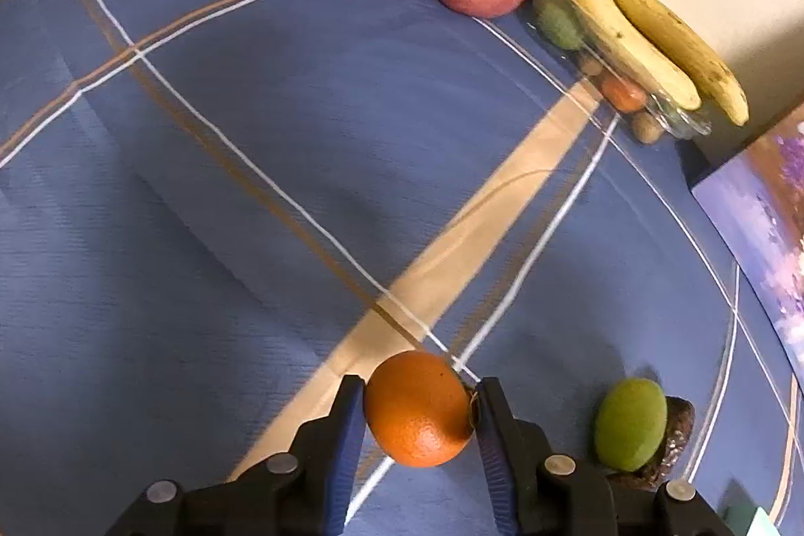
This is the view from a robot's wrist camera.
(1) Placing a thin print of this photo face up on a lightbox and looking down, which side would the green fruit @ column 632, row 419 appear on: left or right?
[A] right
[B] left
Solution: A
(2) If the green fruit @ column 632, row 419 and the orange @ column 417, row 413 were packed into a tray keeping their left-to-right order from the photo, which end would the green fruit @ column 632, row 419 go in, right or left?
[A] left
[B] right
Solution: B
